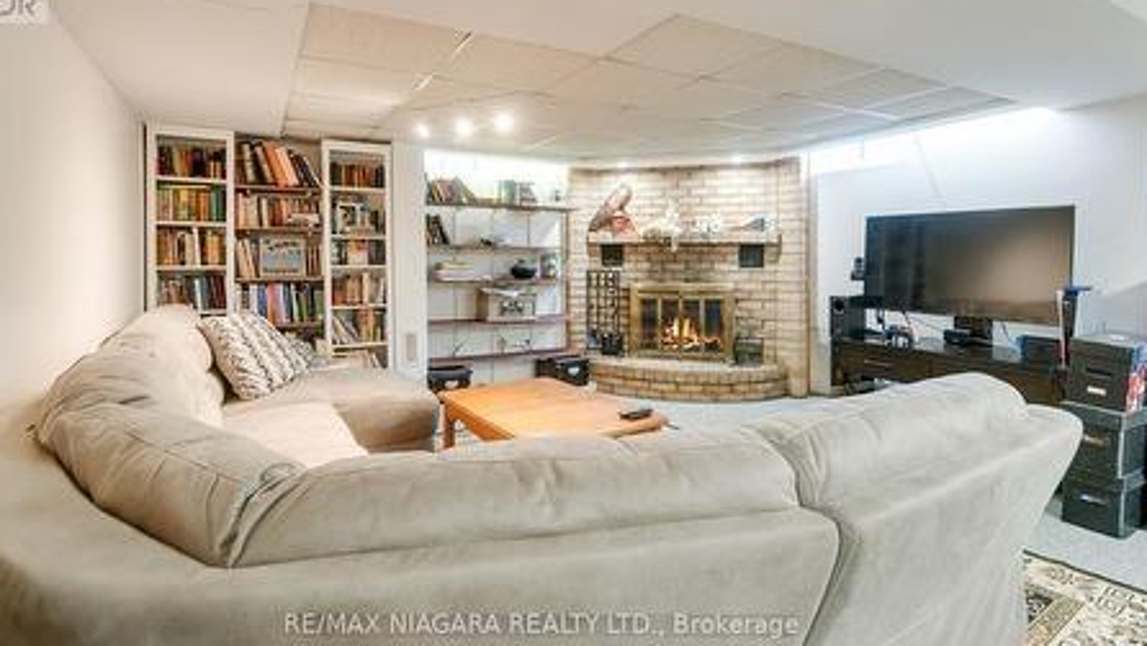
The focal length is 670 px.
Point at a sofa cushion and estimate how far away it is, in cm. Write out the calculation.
Pixel: (513, 492)
Edge pixels: (245, 518), (785, 467)
Size in the image = √((785 - 245)² + (518 - 467)²) = 542 px
True size ≈ 109.8 cm
Depth = focal length · true size / size in the image = 670 · 109.8 / 542 = 135.7 cm
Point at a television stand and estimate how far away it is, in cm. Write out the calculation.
Pixel: (939, 364)
Edge pixels: (831, 356), (1063, 377)
Size in the image = √((1063 - 831)² + (377 - 356)²) = 233 px
True size ≈ 130.7 cm
Depth = focal length · true size / size in the image = 670 · 130.7 / 233 = 375.8 cm
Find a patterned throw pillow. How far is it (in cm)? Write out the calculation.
Pixel: (253, 353)
Edge pixels: (201, 320), (291, 379)
Size in the image = √((291 - 201)² + (379 - 320)²) = 108 px
True size ≈ 53.8 cm
Depth = focal length · true size / size in the image = 670 · 53.8 / 108 = 333.8 cm
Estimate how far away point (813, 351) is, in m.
5.049
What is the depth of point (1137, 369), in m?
2.875
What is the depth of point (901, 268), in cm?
410.2
